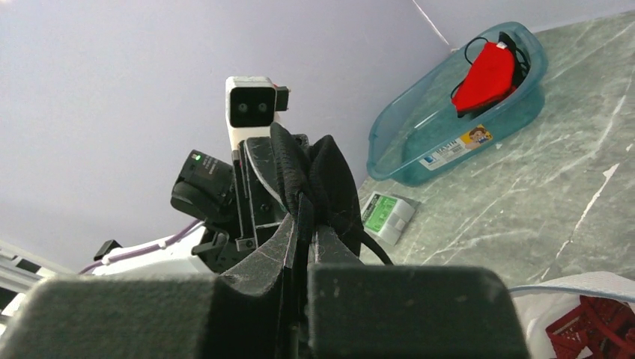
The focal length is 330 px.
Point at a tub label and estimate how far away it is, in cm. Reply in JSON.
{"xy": [472, 138], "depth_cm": 55.3}
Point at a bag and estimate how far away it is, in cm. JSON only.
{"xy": [550, 302], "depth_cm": 33.1}
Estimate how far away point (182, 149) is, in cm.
70.3
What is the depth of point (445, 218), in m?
0.565
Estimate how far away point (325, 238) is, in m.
0.106
